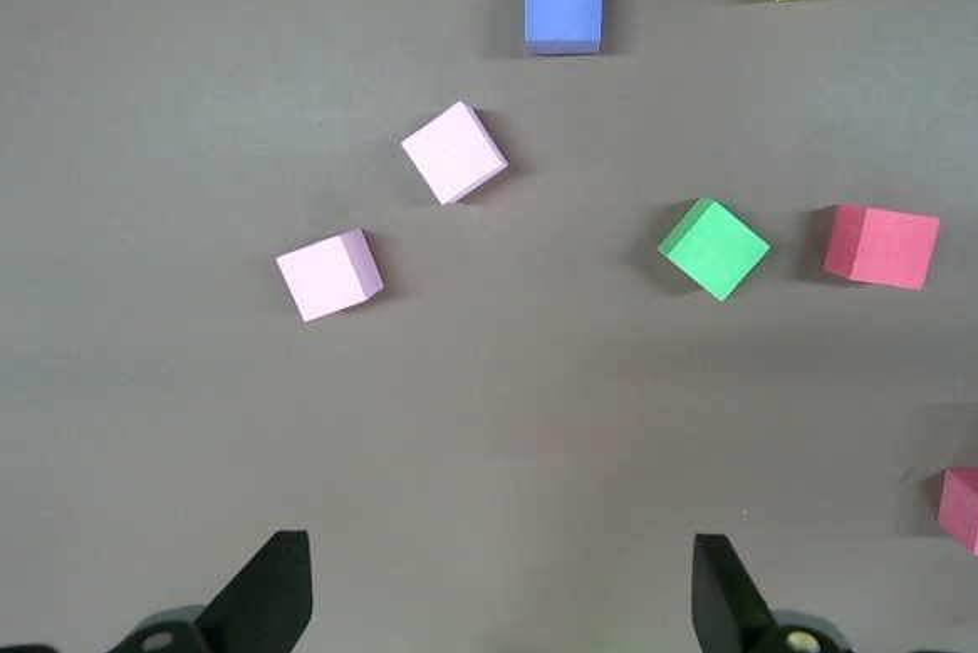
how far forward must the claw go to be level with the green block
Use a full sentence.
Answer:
The approach-axis offset between the TCP and the green block is 385 millimetres.
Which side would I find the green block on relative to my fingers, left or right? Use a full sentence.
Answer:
For alignment with the green block, the direction of travel is right.
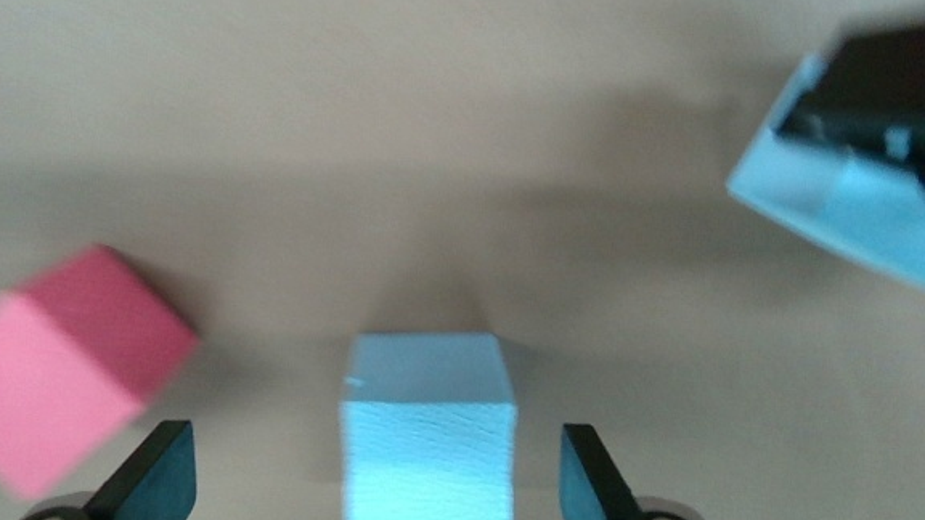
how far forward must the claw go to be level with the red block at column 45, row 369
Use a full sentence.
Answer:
The approach-axis offset between the TCP and the red block at column 45, row 369 is 48 millimetres.
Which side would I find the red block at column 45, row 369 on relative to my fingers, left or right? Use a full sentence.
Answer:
For alignment with the red block at column 45, row 369, the direction of travel is left.
